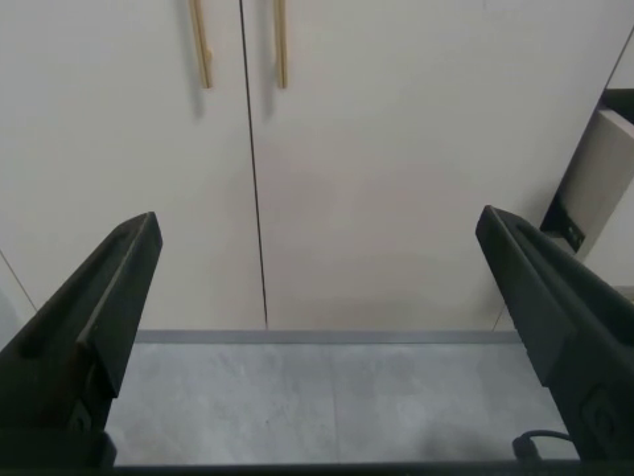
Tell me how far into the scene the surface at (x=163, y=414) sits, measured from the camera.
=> 0.733 meters
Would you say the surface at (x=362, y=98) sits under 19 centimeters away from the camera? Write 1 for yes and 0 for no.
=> 0
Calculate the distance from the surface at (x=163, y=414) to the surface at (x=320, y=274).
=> 0.387 meters
